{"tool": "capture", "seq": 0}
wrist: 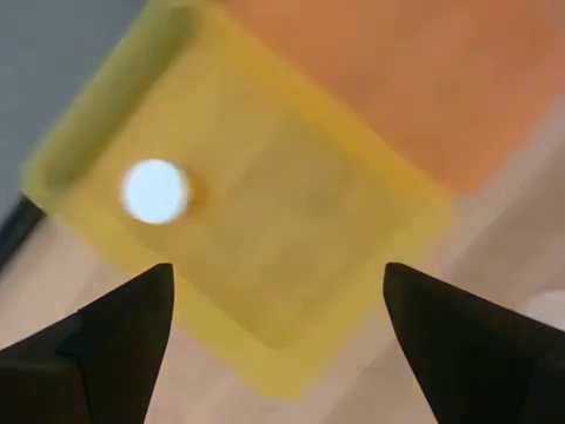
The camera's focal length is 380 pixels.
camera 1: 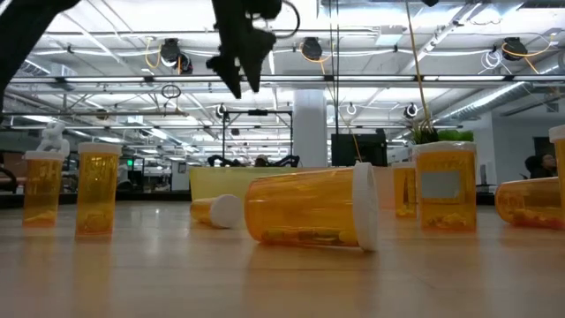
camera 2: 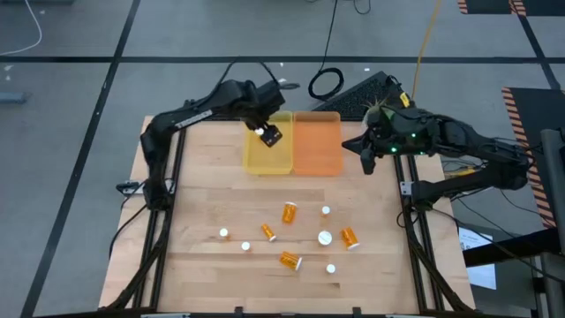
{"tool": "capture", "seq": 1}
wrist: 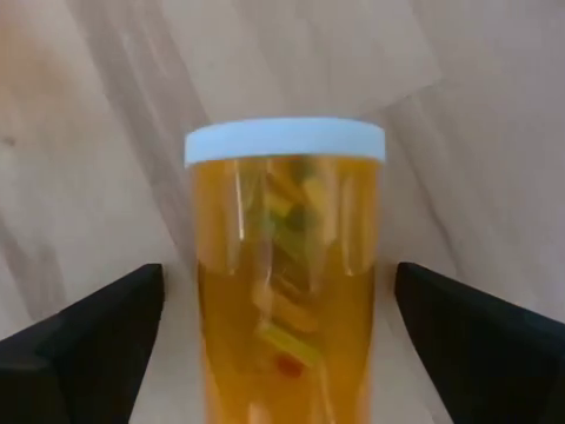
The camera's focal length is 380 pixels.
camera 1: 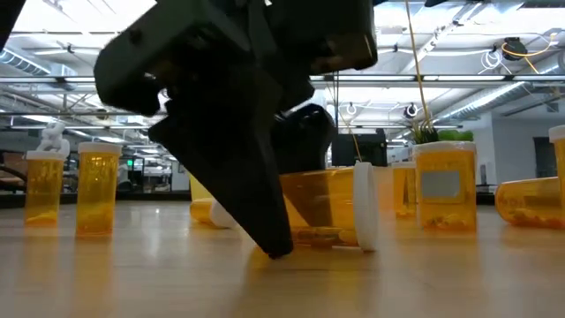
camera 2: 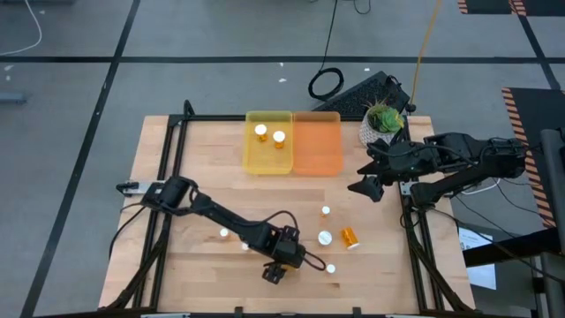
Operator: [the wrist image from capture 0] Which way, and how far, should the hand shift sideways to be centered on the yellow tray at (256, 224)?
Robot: left: 0.3 cm
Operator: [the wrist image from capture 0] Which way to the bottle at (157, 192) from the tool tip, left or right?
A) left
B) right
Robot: A) left
